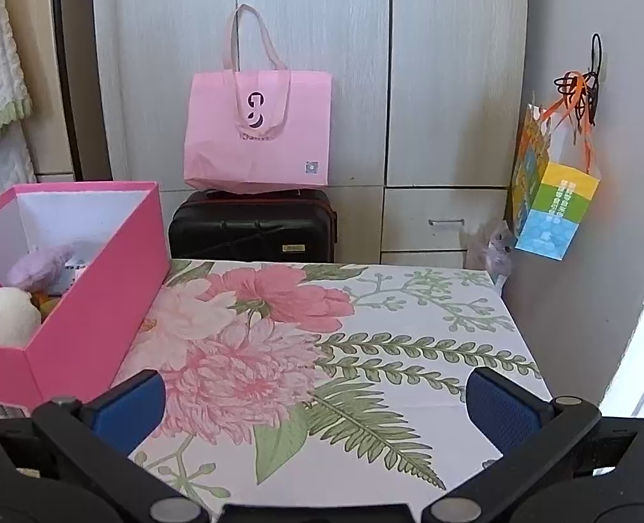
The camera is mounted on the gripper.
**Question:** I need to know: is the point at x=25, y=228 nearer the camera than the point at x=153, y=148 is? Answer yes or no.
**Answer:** Yes

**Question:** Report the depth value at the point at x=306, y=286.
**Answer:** Roughly 52.3 centimetres

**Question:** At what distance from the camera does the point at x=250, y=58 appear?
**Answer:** Roughly 102.0 centimetres

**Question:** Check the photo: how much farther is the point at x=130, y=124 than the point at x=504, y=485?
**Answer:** Roughly 101.2 centimetres

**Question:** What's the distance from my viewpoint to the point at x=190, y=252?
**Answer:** Roughly 100.3 centimetres

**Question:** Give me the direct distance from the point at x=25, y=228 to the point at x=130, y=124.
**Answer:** Roughly 63.9 centimetres

